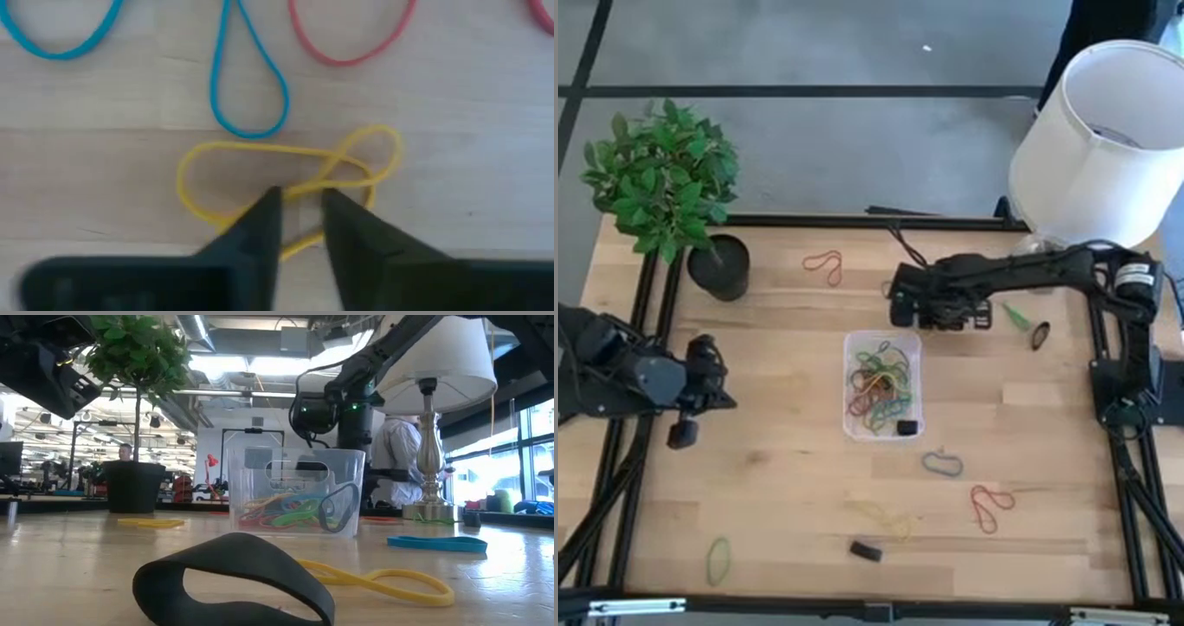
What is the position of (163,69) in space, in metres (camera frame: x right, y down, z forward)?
(-0.036, -0.028, 0.090)

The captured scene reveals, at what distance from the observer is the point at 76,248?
105mm

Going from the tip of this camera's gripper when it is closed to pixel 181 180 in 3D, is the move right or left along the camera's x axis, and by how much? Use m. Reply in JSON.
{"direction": "left", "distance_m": 0.043}

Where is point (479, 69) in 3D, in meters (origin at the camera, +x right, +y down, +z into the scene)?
(0.064, -0.027, 0.087)

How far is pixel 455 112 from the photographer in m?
0.090

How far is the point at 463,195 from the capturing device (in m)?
0.096

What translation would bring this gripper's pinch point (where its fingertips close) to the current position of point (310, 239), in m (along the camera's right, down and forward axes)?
(0.002, 0.012, -0.009)

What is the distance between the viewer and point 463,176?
94 millimetres

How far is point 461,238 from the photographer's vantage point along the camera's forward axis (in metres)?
0.099

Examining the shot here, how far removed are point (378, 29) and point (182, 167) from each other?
77 millimetres

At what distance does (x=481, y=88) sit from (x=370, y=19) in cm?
4.2

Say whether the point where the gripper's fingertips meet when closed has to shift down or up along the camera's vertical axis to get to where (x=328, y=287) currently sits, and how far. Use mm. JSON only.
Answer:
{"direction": "down", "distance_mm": 32}

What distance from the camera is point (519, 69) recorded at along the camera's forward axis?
86mm

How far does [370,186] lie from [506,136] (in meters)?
0.047

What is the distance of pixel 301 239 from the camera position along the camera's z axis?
0.101 m

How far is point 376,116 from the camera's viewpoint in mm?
91

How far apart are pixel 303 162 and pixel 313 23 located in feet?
0.144

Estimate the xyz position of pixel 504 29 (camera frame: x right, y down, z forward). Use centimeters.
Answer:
(6.9, -3.8, 8.4)

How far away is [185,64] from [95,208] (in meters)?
0.061

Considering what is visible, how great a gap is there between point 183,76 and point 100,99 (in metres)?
0.029

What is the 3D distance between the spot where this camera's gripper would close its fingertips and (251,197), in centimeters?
2.2

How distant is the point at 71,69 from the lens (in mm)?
91
